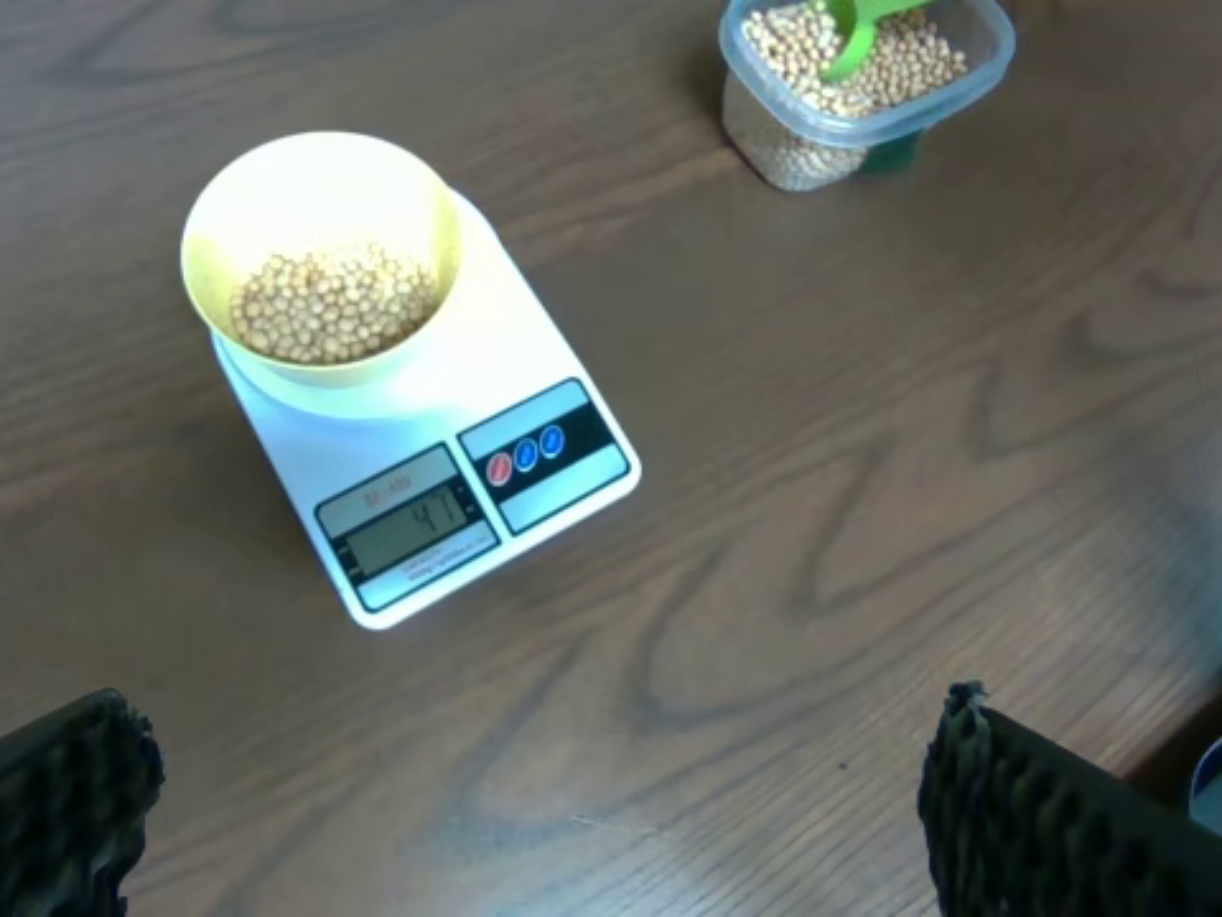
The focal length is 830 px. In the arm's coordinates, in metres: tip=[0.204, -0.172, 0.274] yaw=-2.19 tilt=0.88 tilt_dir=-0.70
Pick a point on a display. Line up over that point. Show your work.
Display: pixel (431, 518)
Going straight down, the gripper lands at: (480, 805)
Error right in the image: about -0.027 m
Error up in the image: about 0.119 m
Image right, in the arm's axes = (cos(yaw), sin(yaw)) = (cos(-2.19), sin(-2.19)) = (-0.580, -0.814)
Image up, in the arm's axes = (-sin(yaw), cos(yaw)) = (0.814, -0.580)
Move = error right * image right + error up * image up = -0.027 * (-0.580, -0.814) + 0.119 * (0.814, -0.580) = (0.113, -0.047) m
Target = tip + move = (0.204, -0.172) + (0.113, -0.047) = (0.317, -0.219) m
Length of the move = sqrt(0.113^2 + (-0.047)^2) = 0.122 m
Lined up before the move (within 0.02 m)? 0.122 >= 0.02, so no
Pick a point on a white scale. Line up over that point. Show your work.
White scale: pixel (444, 462)
Going straight down, the gripper lands at: (480, 805)
Error right in the image: about -0.022 m
Error up in the image: about 0.145 m
Image right, in the arm's axes = (cos(yaw), sin(yaw)) = (cos(-2.19), sin(-2.19)) = (-0.580, -0.814)
Image up, in the arm's axes = (-sin(yaw), cos(yaw)) = (0.814, -0.580)
Move = error right * image right + error up * image up = -0.022 * (-0.580, -0.814) + 0.145 * (0.814, -0.580) = (0.131, -0.066) m
Target = tip + move = (0.204, -0.172) + (0.131, -0.066) = (0.335, -0.238) m
Length of the move = sqrt(0.131^2 + (-0.066)^2) = 0.147 m
Lined up before the move (within 0.02 m)? 0.147 >= 0.02, so no
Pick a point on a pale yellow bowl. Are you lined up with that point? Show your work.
Pale yellow bowl: pixel (319, 192)
Going straight down, the gripper lands at: (480, 805)
Error right in the image: about -0.086 m
Error up in the image: about 0.260 m
Image right, in the arm's axes = (cos(yaw), sin(yaw)) = (cos(-2.19), sin(-2.19)) = (-0.580, -0.814)
Image up, in the arm's axes = (-sin(yaw), cos(yaw)) = (0.814, -0.580)
Move = error right * image right + error up * image up = -0.086 * (-0.580, -0.814) + 0.260 * (0.814, -0.580) = (0.262, -0.081) m
Target = tip + move = (0.204, -0.172) + (0.262, -0.081) = (0.466, -0.253) m
Length of the move = sqrt(0.262^2 + (-0.081)^2) = 0.274 m
Lined up (within 0.02 m)? 0.274 >= 0.02, so no
